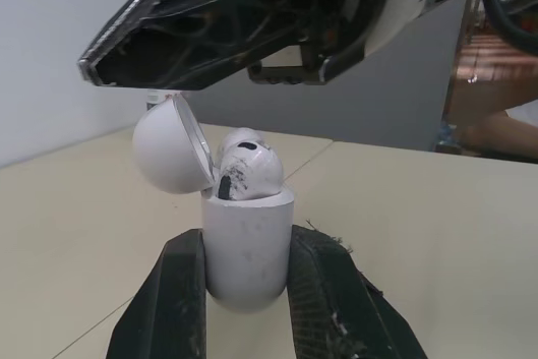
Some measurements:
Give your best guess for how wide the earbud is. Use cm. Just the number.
1.3
